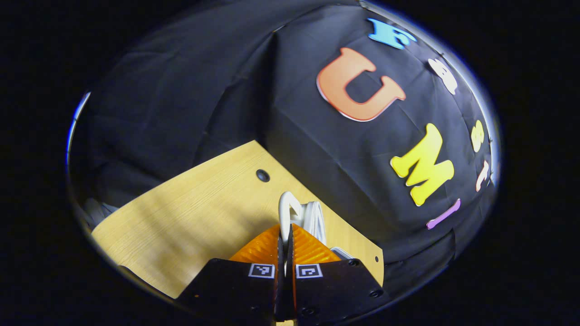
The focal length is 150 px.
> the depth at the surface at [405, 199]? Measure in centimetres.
47 cm
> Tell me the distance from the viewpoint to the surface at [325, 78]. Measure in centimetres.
37 cm
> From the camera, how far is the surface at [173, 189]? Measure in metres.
0.21 m
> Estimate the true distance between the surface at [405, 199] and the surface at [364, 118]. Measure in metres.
0.45 m
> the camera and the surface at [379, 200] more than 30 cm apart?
Yes
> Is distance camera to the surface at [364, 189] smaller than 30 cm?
No
